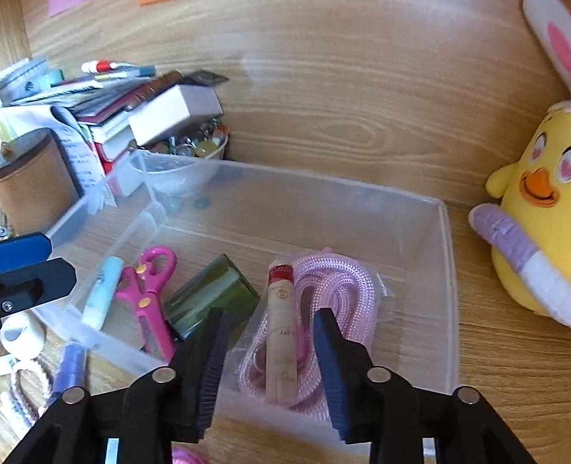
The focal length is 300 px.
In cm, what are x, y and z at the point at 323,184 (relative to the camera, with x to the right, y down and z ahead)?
(2.7, -3.3, 21.2)

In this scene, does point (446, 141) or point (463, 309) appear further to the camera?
point (446, 141)

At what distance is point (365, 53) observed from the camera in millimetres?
240

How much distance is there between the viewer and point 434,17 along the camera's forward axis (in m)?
0.194

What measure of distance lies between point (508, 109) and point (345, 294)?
0.793 ft

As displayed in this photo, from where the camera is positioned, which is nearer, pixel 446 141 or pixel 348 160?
pixel 446 141

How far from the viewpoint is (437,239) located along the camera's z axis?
17.6 cm

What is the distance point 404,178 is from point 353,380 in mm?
277

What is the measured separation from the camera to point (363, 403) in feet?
0.230

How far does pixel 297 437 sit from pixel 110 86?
322 millimetres

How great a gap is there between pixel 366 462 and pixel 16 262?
233 mm

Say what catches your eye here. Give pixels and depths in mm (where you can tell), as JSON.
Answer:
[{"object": "yellow chick plush", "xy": [570, 202]}, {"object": "clear plastic bin", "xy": [446, 261]}, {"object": "beige tube", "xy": [281, 340], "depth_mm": 149}, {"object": "bagged pink rope", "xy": [333, 286]}, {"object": "dark green block", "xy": [210, 296], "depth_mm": 168}, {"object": "light blue tube", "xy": [104, 291], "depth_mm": 192}]

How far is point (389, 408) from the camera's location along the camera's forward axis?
63 mm

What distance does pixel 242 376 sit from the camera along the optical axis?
0.488 feet

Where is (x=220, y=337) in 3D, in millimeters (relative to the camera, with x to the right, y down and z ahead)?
(-22, 36, 98)

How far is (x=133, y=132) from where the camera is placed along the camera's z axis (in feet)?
0.892

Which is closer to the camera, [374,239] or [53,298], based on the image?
[53,298]

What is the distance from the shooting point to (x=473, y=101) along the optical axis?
0.231 meters
